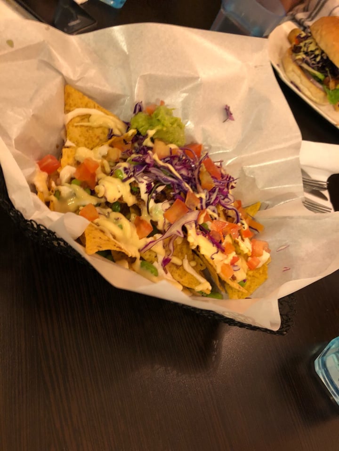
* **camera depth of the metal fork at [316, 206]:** 54 cm
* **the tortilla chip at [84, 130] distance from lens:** 46 cm
